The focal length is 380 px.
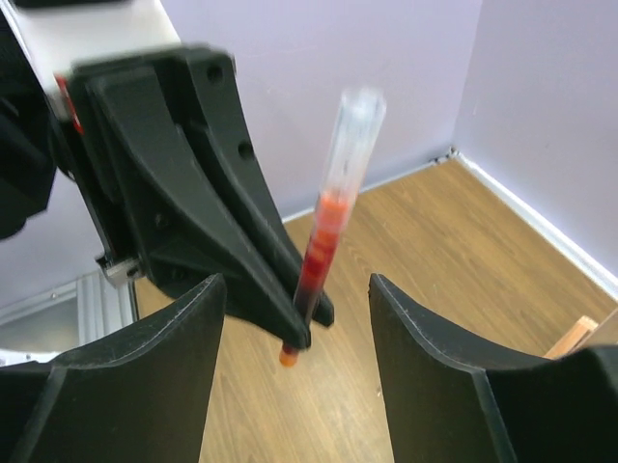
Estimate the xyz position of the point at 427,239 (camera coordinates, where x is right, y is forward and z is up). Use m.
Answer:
(0.212, 0.694, -0.011)

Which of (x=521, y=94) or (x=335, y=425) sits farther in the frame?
(x=521, y=94)

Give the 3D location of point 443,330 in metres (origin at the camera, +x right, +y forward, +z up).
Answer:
(0.031, 0.089, -0.023)

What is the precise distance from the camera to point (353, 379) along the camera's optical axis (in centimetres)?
54.3

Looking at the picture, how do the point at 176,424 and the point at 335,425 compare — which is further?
the point at 335,425

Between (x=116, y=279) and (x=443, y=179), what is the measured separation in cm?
73.1

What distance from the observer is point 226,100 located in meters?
0.156

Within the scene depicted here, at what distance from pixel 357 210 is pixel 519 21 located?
41.3cm

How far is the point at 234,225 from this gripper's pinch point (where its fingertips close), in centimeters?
3.4

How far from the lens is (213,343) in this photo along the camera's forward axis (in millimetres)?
128

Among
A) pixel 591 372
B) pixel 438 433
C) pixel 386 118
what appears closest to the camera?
pixel 591 372

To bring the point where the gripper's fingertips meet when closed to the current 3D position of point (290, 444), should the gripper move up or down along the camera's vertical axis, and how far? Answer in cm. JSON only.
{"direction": "down", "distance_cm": 25.8}

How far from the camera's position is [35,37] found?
0.127 m

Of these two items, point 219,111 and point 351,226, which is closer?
point 219,111

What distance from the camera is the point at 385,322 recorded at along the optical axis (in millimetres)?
113

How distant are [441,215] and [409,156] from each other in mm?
187

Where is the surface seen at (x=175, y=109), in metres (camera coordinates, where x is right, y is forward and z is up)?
(-0.055, 0.152, 0.050)

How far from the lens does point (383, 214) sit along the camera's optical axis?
743 millimetres

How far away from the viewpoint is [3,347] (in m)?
0.630

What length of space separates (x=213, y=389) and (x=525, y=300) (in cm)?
50.0

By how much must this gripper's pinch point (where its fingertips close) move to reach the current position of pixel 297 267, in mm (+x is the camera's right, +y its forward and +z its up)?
(0, 8, 6)

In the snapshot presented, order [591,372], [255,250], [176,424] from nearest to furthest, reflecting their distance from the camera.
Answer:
[591,372], [176,424], [255,250]

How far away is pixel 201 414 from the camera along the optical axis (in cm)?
11.5

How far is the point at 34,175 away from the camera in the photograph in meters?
0.218

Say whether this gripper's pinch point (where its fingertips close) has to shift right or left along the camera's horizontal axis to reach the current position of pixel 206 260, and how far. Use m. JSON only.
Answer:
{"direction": "left", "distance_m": 0.038}

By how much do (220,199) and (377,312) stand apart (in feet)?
0.263

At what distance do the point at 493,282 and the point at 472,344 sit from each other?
61.1 cm
